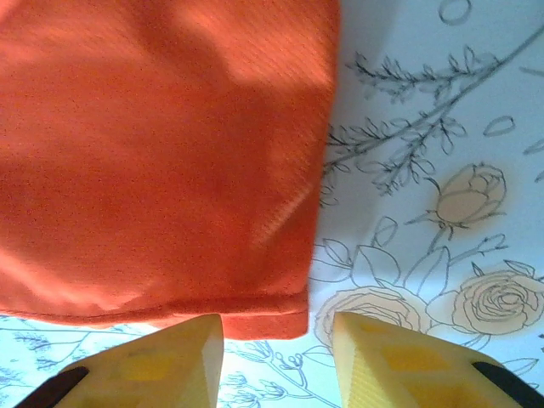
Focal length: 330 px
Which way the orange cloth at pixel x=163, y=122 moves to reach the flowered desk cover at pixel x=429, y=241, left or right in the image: right.
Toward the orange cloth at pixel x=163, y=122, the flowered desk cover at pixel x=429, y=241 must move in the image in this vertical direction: up.
